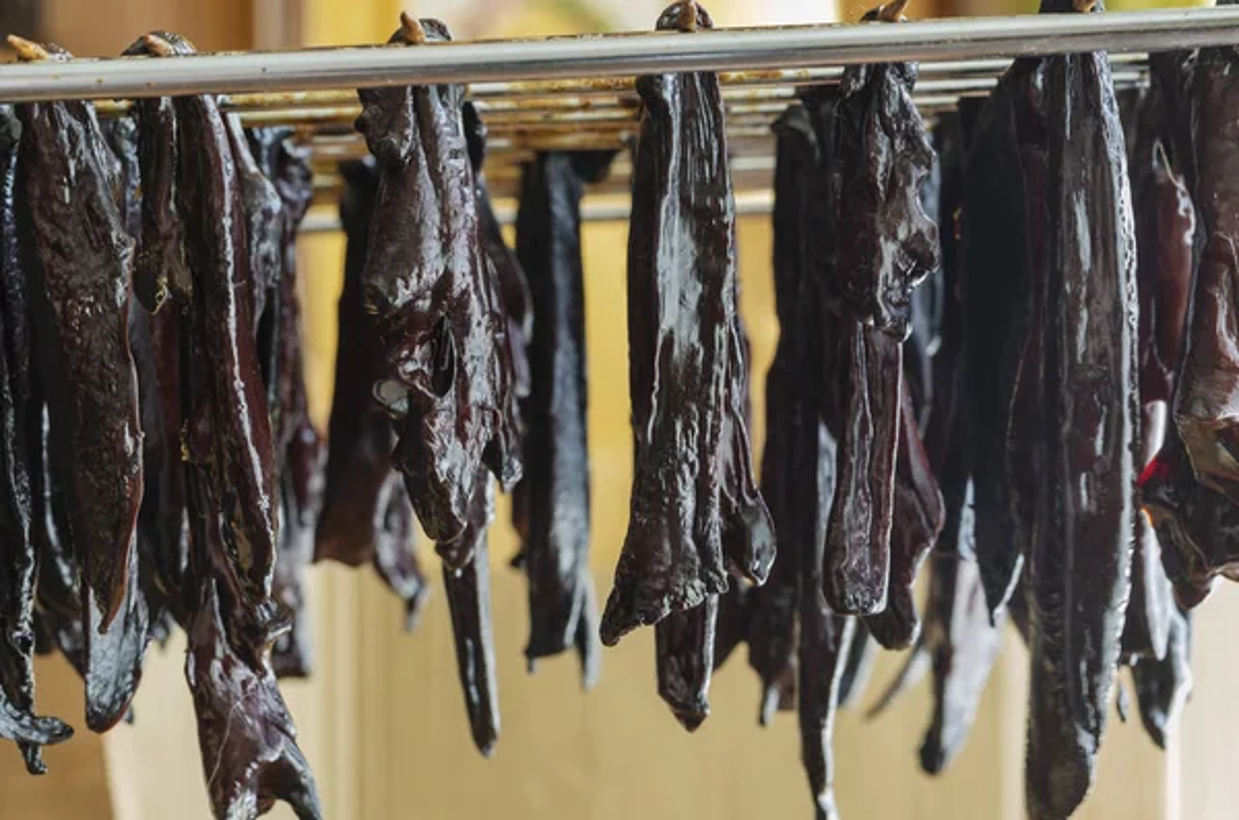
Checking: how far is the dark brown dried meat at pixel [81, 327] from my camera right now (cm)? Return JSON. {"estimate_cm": 77.7}
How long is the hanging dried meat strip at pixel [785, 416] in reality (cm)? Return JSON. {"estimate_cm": 33.5}
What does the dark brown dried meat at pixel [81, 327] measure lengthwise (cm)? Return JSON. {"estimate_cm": 26.8}
